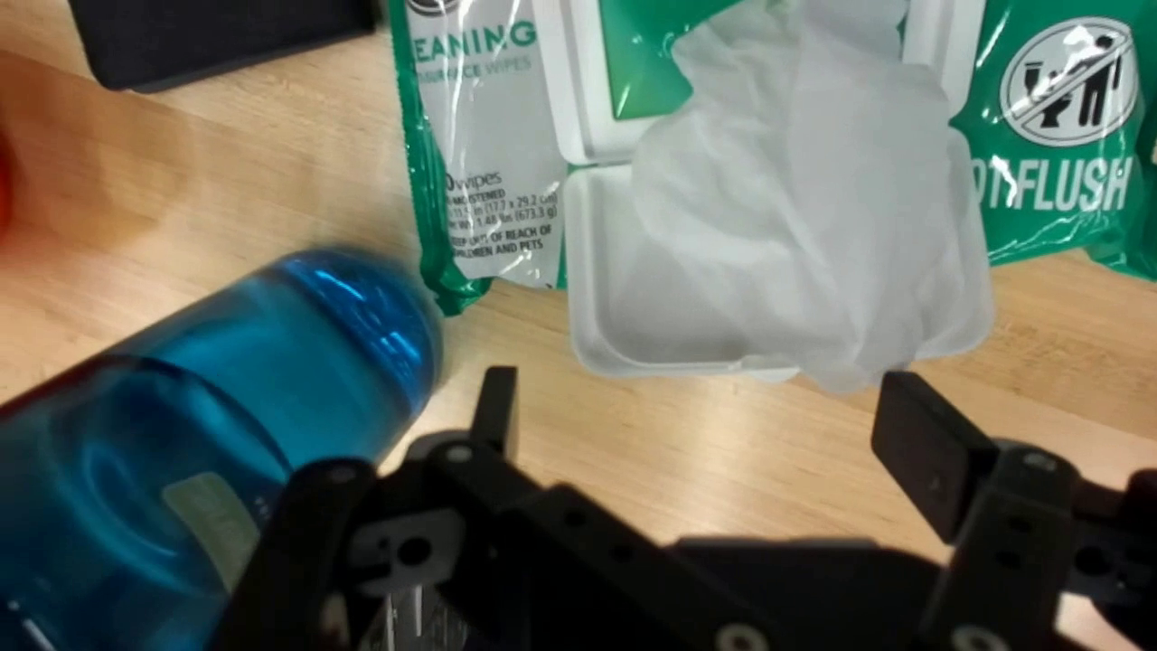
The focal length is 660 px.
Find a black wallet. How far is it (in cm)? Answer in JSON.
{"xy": [163, 43], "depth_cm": 24.3}
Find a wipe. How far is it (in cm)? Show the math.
Position in the image: (805, 193)
Edges: (662, 244), (962, 137)
Size in pixels = √((962 − 662)² + (244 − 137)²) = 319 px
Actual size ≈ 8.0 cm
Distance from the camera = focal length × actual size ÷ size in pixels = 660 × 8.0 ÷ 319 = 16.6 cm
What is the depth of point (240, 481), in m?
0.175
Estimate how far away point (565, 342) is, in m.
0.278
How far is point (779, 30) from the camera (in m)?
0.156
